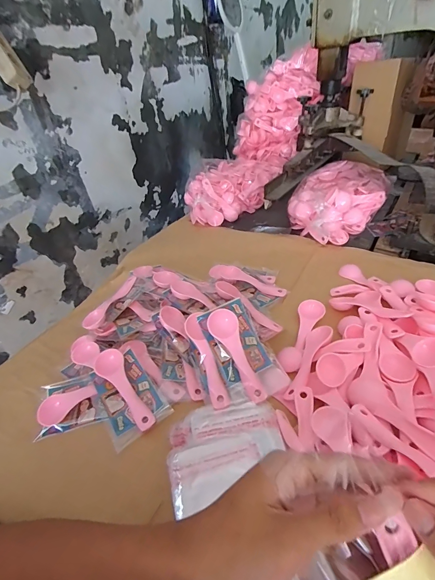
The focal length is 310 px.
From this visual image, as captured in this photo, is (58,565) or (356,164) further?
(356,164)

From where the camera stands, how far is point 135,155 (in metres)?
1.131

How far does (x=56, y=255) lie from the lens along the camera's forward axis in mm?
992

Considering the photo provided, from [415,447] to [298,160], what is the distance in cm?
60.3

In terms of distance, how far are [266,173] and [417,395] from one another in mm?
614

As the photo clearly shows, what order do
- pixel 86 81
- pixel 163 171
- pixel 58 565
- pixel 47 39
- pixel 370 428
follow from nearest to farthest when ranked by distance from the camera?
pixel 58 565 → pixel 370 428 → pixel 47 39 → pixel 86 81 → pixel 163 171

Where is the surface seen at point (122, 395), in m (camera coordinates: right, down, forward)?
(-0.113, 0.126, 0.375)

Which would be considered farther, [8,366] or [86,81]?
[86,81]

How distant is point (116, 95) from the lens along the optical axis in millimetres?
1007

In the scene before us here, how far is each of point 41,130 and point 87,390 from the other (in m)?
0.796

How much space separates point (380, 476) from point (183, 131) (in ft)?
4.443

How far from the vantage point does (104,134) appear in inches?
39.90

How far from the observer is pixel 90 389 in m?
0.388

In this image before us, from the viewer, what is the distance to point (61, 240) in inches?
39.09

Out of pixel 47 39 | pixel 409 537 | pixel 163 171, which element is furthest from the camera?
pixel 163 171

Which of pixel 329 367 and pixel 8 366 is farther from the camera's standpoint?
pixel 8 366

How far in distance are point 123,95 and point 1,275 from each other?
67.9 centimetres

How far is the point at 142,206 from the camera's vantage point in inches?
48.23

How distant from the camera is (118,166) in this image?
1.087m

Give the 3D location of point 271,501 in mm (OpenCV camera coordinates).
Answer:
(33, 128, 190)

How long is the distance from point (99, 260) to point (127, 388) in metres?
0.842

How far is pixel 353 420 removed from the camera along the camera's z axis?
30.5 centimetres

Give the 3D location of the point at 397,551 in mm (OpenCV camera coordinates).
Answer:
(101, 147, 176)
